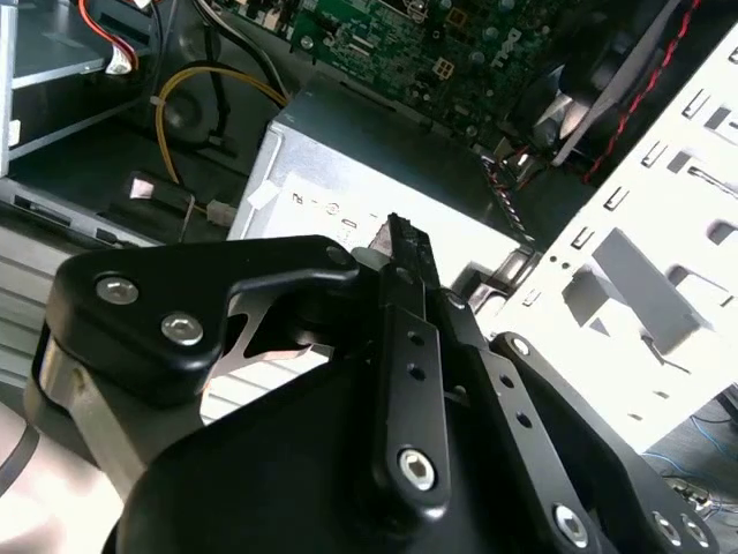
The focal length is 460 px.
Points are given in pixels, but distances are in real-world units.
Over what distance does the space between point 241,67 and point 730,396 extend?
4.312 feet

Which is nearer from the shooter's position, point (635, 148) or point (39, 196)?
point (635, 148)

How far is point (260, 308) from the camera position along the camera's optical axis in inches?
3.92

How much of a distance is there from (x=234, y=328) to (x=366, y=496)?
49 millimetres

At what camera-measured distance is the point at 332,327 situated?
4.53 inches

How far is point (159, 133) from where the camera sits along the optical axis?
0.29 m

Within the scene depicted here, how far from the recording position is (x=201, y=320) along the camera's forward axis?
3.09 inches

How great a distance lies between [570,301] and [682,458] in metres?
1.84

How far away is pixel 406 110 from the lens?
33.1 centimetres

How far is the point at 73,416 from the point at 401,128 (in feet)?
0.90

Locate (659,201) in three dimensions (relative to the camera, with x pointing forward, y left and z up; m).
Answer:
(0.367, -0.236, 0.058)

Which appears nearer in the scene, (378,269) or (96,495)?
(378,269)

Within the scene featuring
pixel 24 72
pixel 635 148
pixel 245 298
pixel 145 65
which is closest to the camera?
pixel 245 298

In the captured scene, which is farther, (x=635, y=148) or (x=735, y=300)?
(x=735, y=300)

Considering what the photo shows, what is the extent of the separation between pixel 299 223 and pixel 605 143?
0.14 meters

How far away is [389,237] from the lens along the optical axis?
0.15m

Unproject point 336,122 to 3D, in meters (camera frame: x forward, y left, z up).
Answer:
(0.243, 0.017, 0.080)

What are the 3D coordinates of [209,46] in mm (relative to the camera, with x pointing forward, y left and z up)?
(318, 111, 159)

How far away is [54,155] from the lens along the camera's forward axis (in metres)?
0.27

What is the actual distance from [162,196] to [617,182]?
0.21m

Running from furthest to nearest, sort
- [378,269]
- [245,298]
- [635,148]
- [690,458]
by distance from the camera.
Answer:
[690,458]
[635,148]
[378,269]
[245,298]

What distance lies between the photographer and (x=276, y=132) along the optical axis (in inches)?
7.88

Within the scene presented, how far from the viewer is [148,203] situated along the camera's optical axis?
0.23m
